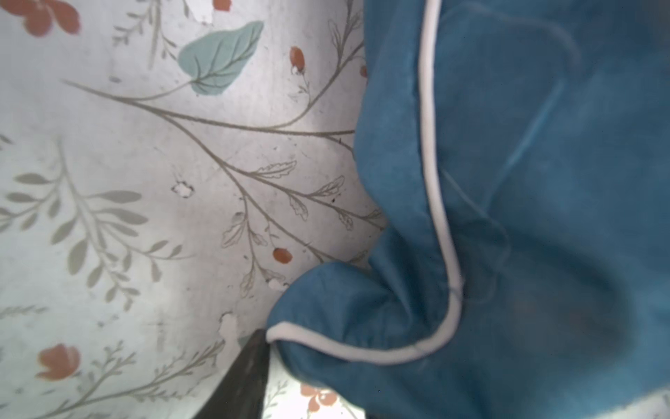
Give the lateral move that would center the gripper on the white piping. I need it in meters. -> 0.015m left
How far above or below the gripper's pointing line is the white piping in the wrist camera image (meters)? -> 0.011m up
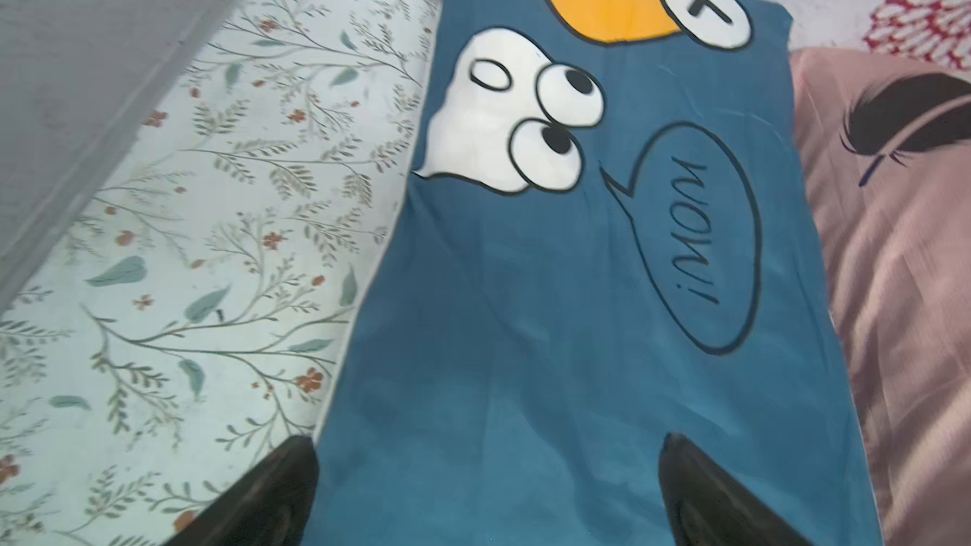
Give the lateral move that would center the gripper on the pink pillowcase. I need it in meters. -> 0.345m right
How far above or below the gripper's pointing line is the pink pillowcase in the wrist camera image (meters)? -> 0.012m up
